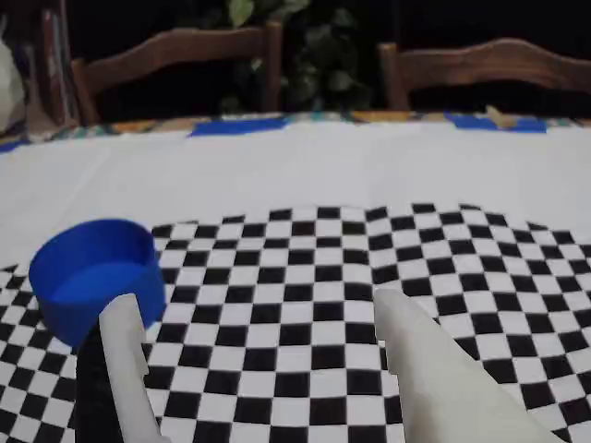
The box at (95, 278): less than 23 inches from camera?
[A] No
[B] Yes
B

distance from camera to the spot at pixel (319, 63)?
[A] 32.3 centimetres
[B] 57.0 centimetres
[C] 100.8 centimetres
C

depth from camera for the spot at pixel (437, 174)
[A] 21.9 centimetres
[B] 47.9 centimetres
B

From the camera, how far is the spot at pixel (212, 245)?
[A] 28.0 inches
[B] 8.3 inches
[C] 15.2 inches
C

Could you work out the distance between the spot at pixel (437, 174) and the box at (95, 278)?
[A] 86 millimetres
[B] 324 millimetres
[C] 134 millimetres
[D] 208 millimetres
B

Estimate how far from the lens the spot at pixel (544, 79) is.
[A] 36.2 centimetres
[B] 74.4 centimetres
B

